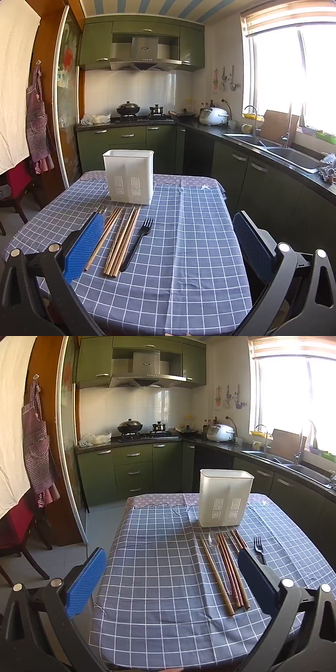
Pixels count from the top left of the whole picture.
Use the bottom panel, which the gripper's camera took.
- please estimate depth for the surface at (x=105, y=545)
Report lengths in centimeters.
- About 135.6 centimeters.
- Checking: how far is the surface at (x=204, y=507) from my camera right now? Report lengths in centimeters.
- Maybe 41.9 centimeters.
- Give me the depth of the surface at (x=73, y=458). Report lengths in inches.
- About 54.6 inches from the camera.
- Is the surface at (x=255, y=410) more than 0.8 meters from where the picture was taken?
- yes
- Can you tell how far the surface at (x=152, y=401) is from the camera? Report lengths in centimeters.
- The surface at (x=152, y=401) sits about 197.3 centimeters away.
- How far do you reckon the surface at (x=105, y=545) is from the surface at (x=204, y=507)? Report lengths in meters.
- About 1.217 meters.
